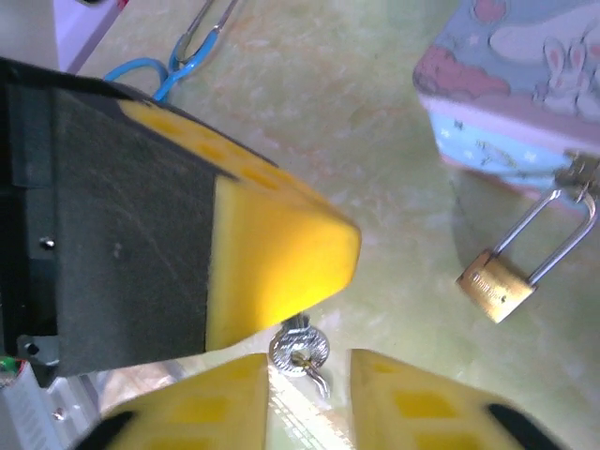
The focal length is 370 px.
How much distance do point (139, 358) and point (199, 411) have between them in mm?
16

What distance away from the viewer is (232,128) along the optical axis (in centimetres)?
33.3

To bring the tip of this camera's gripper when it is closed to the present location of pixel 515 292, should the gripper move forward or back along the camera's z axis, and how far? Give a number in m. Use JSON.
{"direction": "forward", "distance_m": 0.084}

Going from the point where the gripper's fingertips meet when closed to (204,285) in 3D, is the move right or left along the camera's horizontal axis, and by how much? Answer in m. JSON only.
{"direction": "left", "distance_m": 0.020}

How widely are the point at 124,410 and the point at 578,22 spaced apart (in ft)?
0.674

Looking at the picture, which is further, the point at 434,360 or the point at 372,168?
the point at 372,168

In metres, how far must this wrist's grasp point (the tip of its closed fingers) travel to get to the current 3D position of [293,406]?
0.154

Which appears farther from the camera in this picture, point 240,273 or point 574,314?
point 574,314

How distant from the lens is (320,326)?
0.236 meters

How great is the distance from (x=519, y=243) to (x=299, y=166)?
159mm

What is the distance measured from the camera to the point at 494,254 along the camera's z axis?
0.187 metres

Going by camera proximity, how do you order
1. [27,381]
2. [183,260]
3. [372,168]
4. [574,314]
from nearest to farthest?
[183,260] → [574,314] → [372,168] → [27,381]

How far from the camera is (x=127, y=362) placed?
0.073 meters

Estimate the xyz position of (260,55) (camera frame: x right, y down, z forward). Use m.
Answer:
(-0.041, -0.164, 0.350)

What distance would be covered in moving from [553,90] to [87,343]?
0.589 feet

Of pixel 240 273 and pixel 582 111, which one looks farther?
pixel 582 111

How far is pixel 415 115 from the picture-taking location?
0.254 m

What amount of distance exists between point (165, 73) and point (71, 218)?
1.306 feet

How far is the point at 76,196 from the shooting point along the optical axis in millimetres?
66

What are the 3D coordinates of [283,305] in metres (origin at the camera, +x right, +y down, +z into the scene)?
(-0.004, 0.017, 0.077)

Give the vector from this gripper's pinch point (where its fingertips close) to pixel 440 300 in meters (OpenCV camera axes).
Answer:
(0.077, 0.007, 0.116)

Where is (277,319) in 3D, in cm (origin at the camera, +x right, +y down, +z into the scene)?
(-0.5, 2.0, 7.7)

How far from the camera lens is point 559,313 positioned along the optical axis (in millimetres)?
182

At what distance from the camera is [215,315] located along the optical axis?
0.069 metres

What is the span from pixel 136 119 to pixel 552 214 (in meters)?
0.211

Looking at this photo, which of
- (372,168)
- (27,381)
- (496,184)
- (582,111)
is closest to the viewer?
(582,111)

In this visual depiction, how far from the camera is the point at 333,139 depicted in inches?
11.01
